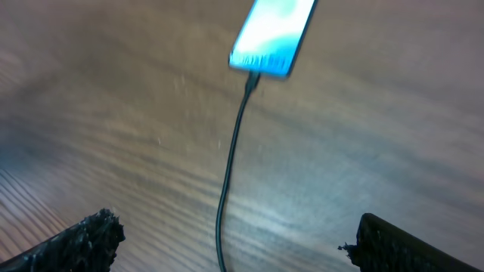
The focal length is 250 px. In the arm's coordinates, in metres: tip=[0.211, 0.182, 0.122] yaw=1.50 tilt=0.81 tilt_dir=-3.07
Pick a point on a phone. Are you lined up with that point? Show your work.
Phone: pixel (268, 42)
Where the gripper would land, going straight down: (263, 228)
Gap right in the image ≈ 0.011 m
Gap up in the image ≈ 0.204 m
Image right, in the arm's axes = (cos(yaw), sin(yaw)) = (cos(1.50), sin(1.50)) = (0.071, 0.997)
Image up, in the arm's axes = (-sin(yaw), cos(yaw)) = (-0.997, 0.071)
Move = gap right × image right + gap up × image up = 0.011 × (0.071, 0.997) + 0.204 × (-0.997, 0.071) = (-0.203, 0.025) m
Target = tip + move = (0.211, 0.182) + (-0.203, 0.025) = (0.008, 0.207) m
Distance to move = √((-0.203)² + 0.025²) = 0.205 m
Lined up (within 0.02 m)? 0.205 ≥ 0.02, so no
